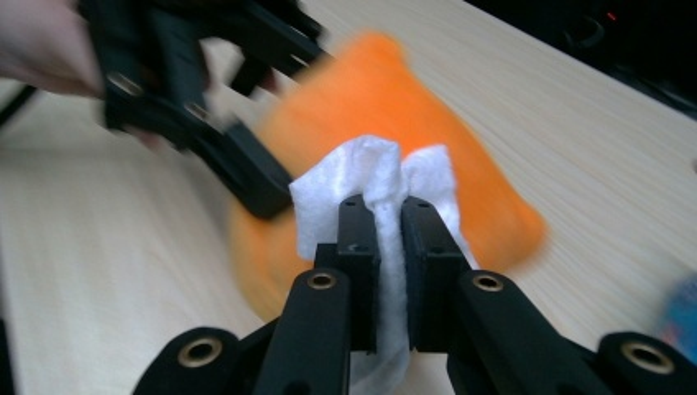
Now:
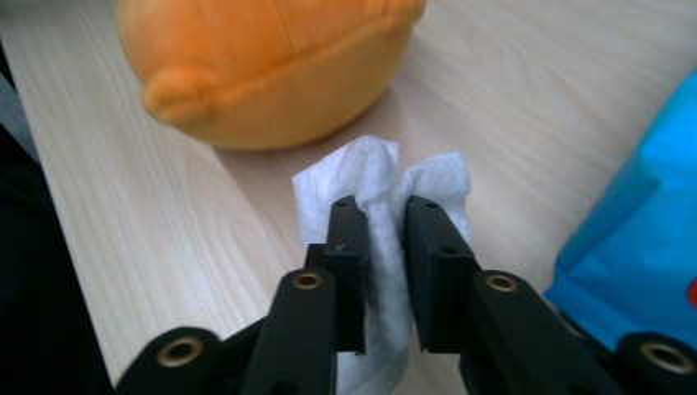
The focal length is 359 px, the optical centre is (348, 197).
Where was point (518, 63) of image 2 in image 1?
hidden
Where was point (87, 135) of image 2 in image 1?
[78, 325]
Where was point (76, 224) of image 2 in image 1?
out of view
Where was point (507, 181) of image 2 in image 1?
out of view
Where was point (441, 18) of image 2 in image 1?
hidden
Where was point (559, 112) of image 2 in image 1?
hidden
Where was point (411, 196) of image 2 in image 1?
on the gripper
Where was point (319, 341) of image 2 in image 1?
on the gripper
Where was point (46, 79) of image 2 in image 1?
[36, 239]
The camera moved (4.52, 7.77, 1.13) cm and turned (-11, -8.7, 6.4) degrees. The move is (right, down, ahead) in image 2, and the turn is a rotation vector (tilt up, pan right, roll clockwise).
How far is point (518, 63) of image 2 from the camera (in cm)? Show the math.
Match in image 1: hidden, so can't triangulate
Depth by eye ≈ 20.3 cm
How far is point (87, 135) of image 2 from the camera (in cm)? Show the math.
Match in image 1: (78, 325)
Lens distortion: small
Without the rotation = (78, 325) rotated by (11, 8.7, -6.4) degrees = (176, 266)
Parallax in y = 266 − 135 = 131 px
Pixels from centre = 266 − 197 = 69 px
Depth = (focal length × move down − pixels from centre × move ahead) / parallax = (359 × 7.77 − 69 × 1.13) / 131 = (2789.43 − 77.97) / 131 = 2711.46 / 131 = 20.7 cm
